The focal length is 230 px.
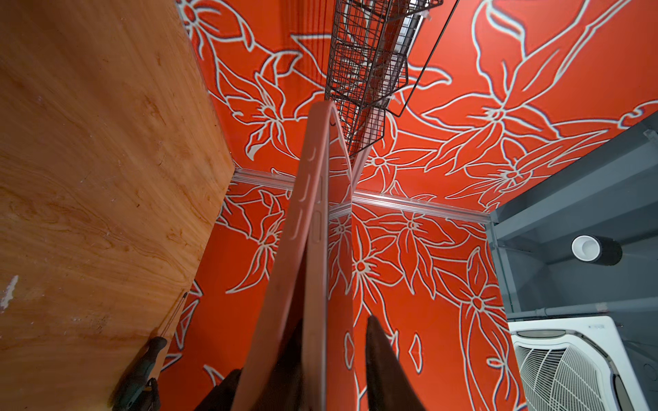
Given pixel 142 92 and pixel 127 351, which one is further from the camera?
pixel 127 351

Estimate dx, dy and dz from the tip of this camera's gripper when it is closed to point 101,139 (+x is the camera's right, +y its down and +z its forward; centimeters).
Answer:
(-29.1, -11.9, 19.4)

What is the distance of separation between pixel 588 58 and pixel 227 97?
2.379 feet

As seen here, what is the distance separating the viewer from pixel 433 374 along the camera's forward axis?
0.63m

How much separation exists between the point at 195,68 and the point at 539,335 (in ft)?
8.07

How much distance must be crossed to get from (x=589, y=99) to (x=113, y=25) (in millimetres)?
807

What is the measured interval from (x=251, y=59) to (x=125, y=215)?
0.35 m

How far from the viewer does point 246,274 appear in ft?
2.24

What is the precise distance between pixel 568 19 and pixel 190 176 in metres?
0.73

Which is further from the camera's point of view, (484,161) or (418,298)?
(418,298)

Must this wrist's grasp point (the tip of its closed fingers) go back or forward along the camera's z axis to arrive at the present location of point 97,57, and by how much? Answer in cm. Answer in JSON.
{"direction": "forward", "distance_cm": 17.4}

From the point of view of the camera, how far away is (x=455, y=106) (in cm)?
51.4

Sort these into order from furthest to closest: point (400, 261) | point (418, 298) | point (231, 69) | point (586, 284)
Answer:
point (586, 284), point (400, 261), point (418, 298), point (231, 69)

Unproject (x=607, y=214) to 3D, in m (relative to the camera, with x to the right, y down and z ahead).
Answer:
(2.368, 0.140, 1.994)

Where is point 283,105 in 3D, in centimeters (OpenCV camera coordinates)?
(-12.4, -21.3, 56.9)

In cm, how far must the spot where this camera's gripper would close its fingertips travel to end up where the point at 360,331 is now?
64.3

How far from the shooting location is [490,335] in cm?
69.8

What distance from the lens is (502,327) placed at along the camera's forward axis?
71.2 centimetres

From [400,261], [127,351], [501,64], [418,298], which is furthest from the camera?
[400,261]

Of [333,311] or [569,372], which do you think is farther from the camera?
[569,372]

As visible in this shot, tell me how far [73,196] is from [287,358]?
0.35 meters

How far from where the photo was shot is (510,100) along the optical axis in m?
0.49

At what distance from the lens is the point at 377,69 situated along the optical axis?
0.45 meters

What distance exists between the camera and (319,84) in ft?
1.68

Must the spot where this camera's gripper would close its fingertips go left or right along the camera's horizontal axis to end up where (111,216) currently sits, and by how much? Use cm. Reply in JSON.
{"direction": "left", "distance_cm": 30.7}

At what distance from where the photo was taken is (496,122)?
1.752 feet

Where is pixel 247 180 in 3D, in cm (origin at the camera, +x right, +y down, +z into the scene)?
(-30.5, -5.8, 81.4)
